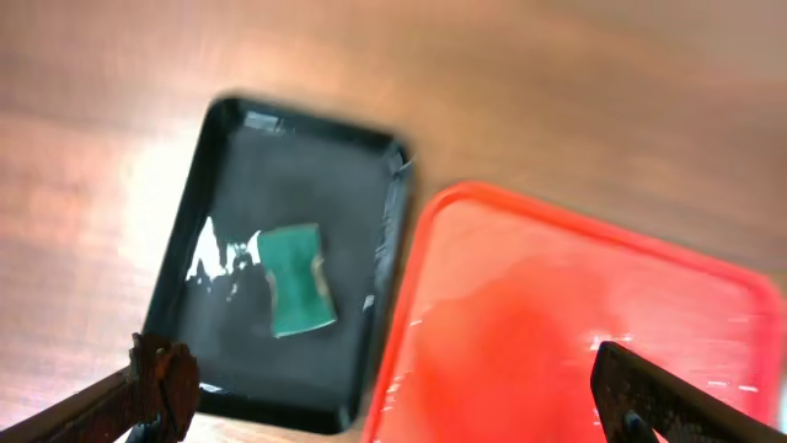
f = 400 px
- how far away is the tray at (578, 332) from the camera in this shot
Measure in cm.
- roughly 40.5 cm
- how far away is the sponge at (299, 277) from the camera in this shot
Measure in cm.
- roughly 35.6 cm
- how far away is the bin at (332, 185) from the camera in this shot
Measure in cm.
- roughly 38.8 cm
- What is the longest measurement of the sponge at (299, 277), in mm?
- roughly 96 mm
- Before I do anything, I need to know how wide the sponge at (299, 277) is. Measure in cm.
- roughly 4.8 cm
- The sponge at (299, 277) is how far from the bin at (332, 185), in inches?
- roughly 3.7 in
